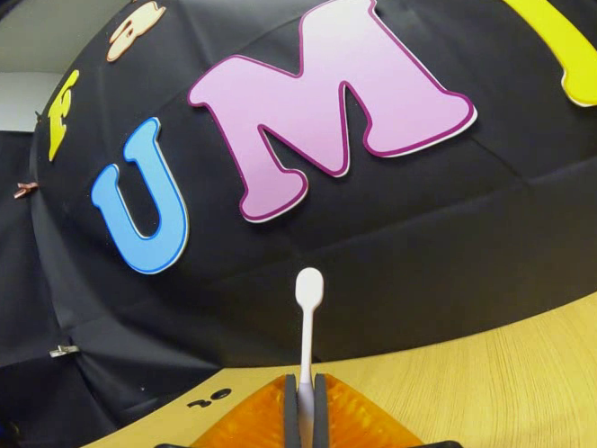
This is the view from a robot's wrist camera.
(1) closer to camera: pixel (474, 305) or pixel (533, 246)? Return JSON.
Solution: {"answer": "pixel (533, 246)"}
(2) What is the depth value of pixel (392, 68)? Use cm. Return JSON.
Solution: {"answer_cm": 30}
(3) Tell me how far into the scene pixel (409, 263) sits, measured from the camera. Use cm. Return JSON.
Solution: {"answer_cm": 35}
